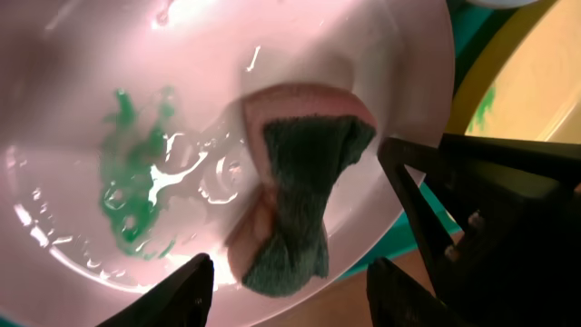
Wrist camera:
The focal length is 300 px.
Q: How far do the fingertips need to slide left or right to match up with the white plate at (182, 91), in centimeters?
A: left 3.6 cm
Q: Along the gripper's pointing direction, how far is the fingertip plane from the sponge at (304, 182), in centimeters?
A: 2.2 cm
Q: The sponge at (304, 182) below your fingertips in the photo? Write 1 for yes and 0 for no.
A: 0
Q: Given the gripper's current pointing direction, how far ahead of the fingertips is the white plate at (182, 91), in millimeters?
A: 28 mm
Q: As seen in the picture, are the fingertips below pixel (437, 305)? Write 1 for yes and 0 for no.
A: 0
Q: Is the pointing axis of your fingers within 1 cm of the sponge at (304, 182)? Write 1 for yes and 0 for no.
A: 0
